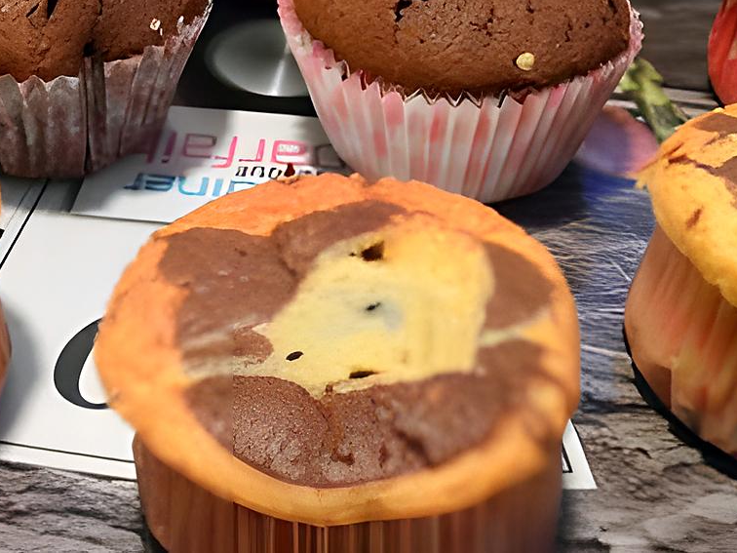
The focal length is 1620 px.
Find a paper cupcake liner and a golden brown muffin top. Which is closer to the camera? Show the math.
Paper cupcake liner: at (450, 128), depth ≈ 34.3 cm
Golden brown muffin top: at (344, 351), depth ≈ 26.9 cm
Compare the depths: 26.9 < 34.3
Closer to the camera: golden brown muffin top
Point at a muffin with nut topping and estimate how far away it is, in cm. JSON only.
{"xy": [457, 44], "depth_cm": 33.5}
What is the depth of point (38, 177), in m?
0.364
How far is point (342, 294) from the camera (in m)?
0.277
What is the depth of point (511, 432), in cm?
25.9
